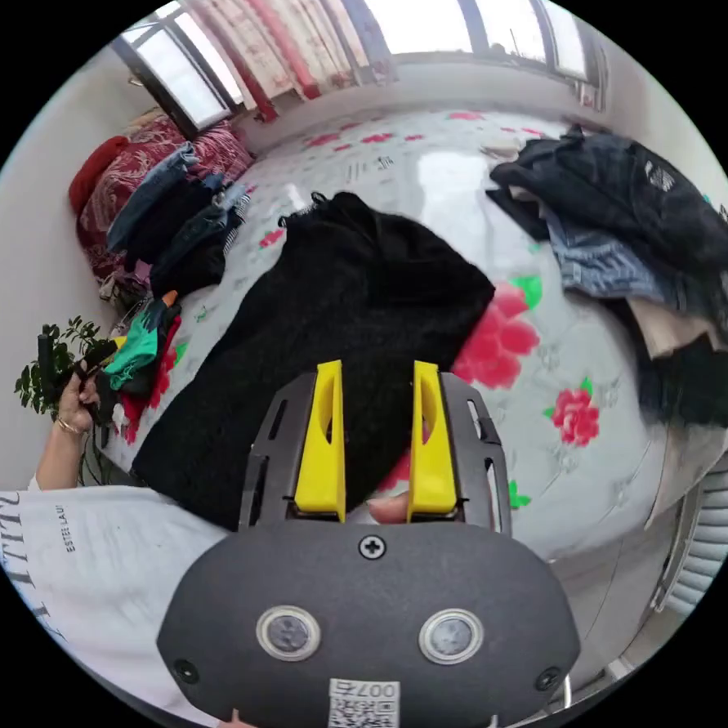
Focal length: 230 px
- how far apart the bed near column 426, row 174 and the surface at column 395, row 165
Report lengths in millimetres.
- Best guess: 140 mm.
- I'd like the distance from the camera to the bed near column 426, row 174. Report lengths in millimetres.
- Maybe 501 mm.
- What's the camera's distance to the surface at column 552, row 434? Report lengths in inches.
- Close to 8.7 in.
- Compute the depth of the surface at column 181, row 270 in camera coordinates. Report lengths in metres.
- Somewhere near 0.552 m.
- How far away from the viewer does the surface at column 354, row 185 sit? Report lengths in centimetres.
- 56.6 cm.
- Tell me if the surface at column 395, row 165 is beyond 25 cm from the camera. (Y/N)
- Y
